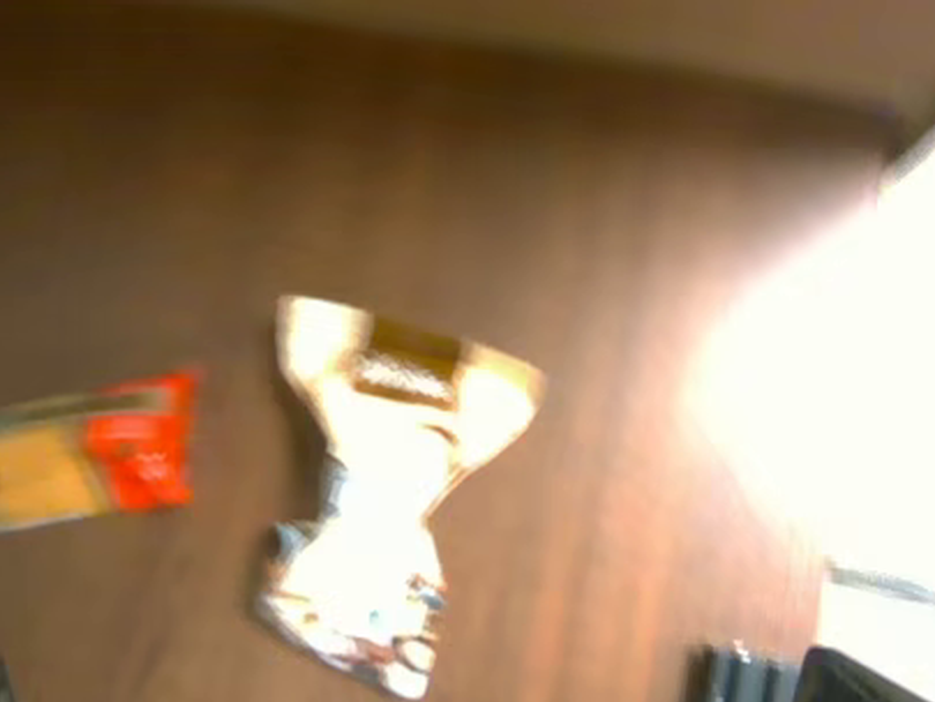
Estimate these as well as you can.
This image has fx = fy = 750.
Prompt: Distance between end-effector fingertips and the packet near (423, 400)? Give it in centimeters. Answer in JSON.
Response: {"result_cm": 35.0}

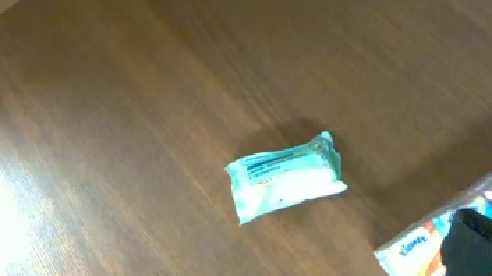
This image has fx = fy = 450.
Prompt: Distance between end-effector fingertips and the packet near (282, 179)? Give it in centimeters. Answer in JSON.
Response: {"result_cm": 35.5}

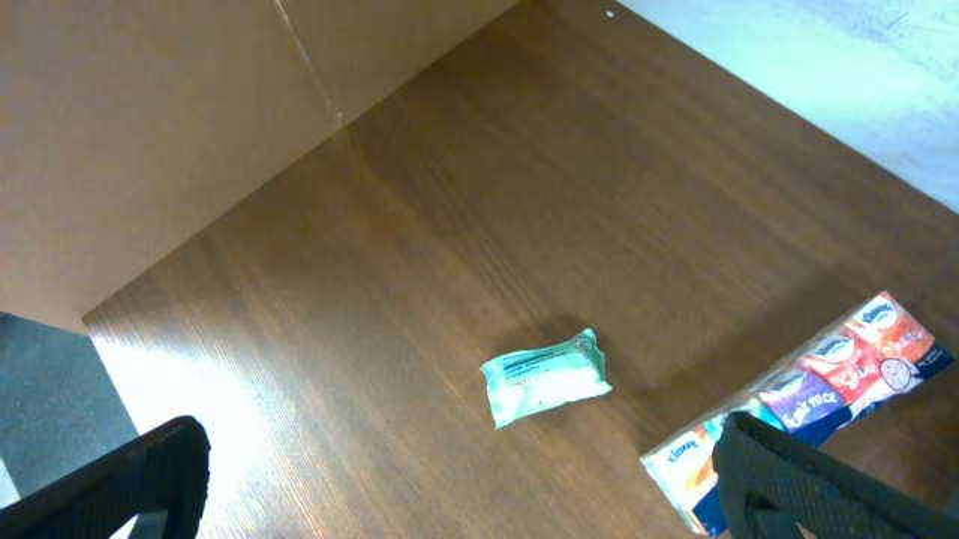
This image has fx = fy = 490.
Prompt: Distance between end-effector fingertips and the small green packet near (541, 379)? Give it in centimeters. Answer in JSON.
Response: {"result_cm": 36.6}

